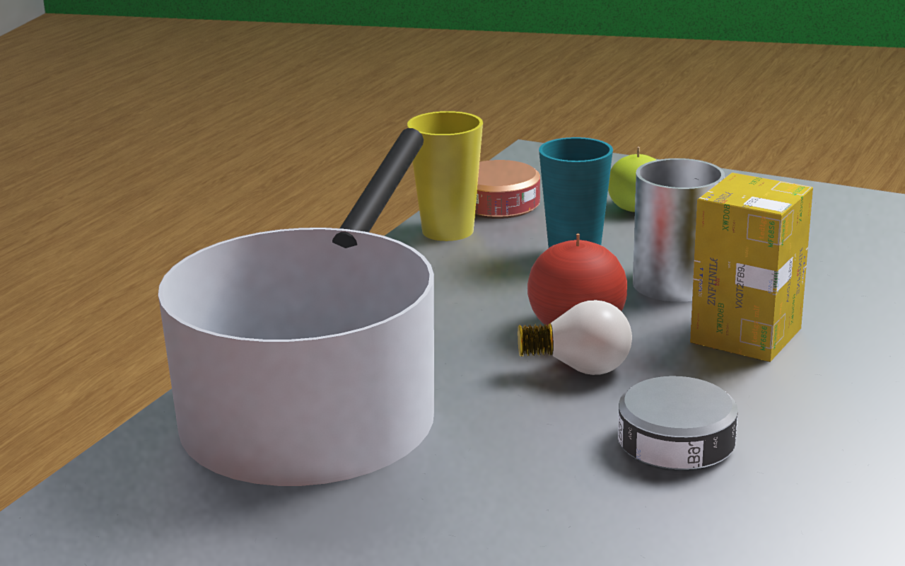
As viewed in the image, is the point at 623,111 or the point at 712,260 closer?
the point at 712,260

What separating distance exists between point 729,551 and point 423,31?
396.7 cm

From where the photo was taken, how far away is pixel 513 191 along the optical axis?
1464 mm

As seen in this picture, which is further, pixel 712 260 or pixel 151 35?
pixel 151 35

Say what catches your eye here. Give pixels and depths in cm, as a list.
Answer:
- pot (305, 383): 99.7 cm
- can (677, 423): 103.0 cm

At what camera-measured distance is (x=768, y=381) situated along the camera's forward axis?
1155 mm

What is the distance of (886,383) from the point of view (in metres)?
1.147

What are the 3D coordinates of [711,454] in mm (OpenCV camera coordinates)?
(182, 121, 1033)

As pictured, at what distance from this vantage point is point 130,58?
456.5 cm

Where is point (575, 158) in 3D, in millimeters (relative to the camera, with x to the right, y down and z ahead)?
(115, -117, 1374)

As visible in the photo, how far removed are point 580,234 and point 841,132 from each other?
260.3 centimetres

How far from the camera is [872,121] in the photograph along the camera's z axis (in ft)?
12.625

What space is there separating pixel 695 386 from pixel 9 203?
2675 mm

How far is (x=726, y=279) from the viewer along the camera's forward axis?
1178mm

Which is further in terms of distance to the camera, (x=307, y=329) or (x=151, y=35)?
(x=151, y=35)

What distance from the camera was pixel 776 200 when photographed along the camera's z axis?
3.798 feet

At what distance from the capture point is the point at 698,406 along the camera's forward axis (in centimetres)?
105.1

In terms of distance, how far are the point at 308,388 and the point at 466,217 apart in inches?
18.12
